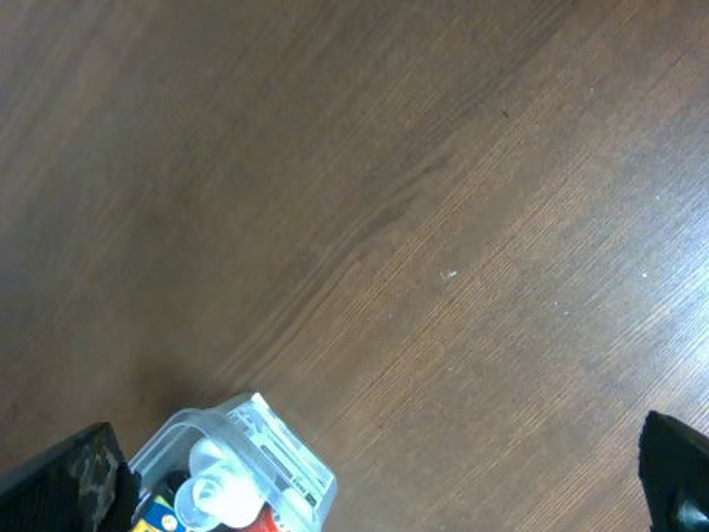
distance from camera to the point at (x=308, y=388)?
Answer: 16.1 in
am i right that the point at (x=246, y=456) is further from camera than the point at (x=220, y=314)
Answer: Nope
From the camera, how far is the point at (x=373, y=208)?
Answer: 15.5 in
Depth estimate for the point at (x=379, y=439), please.
Answer: 15.6 in
Tell me the distance from the camera to the point at (x=6, y=82).
Answer: 18.4 in
Looking at this photo, what's the depth of the point at (x=666, y=70)?
Answer: 13.5 in
I'm wondering how far the point at (x=6, y=82) is from the point at (x=666, y=70).
Answer: 21.9 in
What's the 3D distance the point at (x=246, y=456) to the point at (x=220, y=314)?
Answer: 4.9 in
